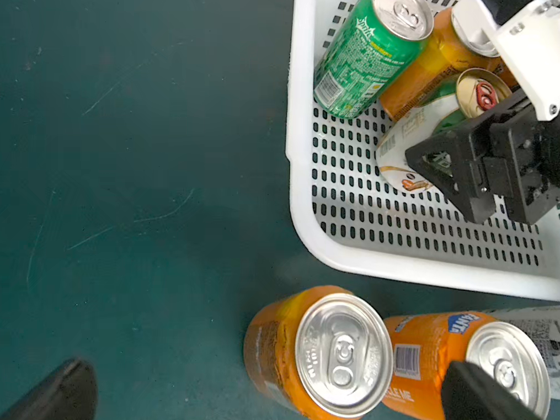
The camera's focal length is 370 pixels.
If the bright green can seen at (368, 52) were nudged slightly to the right from the camera's view, would the bright green can seen at (368, 52) and the dark green gold-topped can seen at (483, 92) end up closer together or further apart?
Closer together.
Suppose an object were set at the exact midpoint of the dark green gold-topped can seen at (483, 92) and the bright green can seen at (368, 52). Would it show up left of the dark green gold-topped can seen at (483, 92) in the image?
Yes.
One statement says the orange can seen at (427, 70) is right of the image centre; another says it is left. Which should be rejected, the first or the second?
The second.
To centre the orange can seen at (427, 70) by extending the frame, which side should I extend, right or left?
Right.
